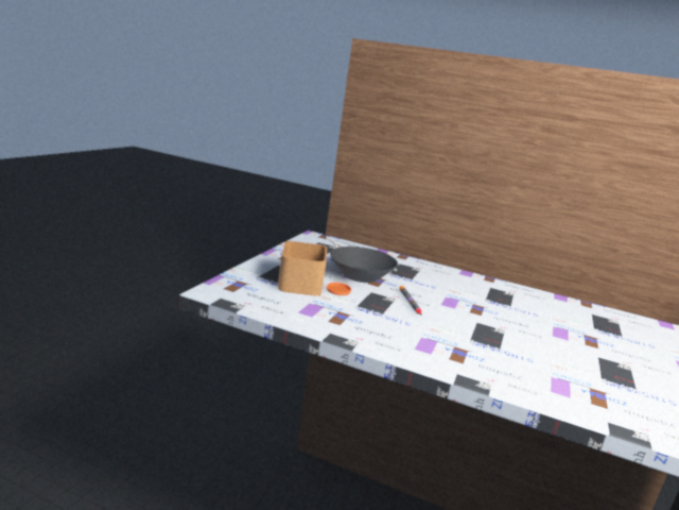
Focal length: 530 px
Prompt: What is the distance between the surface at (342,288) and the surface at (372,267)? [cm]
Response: 14.0

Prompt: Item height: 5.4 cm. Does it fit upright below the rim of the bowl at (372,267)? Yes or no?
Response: no

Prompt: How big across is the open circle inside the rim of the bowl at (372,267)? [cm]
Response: 14.4

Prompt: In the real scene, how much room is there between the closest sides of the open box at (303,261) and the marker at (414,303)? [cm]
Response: 16.1

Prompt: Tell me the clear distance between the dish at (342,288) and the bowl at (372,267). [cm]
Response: 2.8

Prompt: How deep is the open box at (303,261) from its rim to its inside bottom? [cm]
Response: 6.8

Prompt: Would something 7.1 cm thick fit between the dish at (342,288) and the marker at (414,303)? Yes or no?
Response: yes

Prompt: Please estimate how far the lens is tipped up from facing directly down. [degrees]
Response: 71

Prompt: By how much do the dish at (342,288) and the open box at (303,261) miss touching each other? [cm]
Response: 0.8

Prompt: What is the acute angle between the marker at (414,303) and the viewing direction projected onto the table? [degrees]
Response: 14

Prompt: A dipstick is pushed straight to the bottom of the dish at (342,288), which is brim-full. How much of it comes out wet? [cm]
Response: 0.6

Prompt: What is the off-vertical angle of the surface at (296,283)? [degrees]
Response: 0

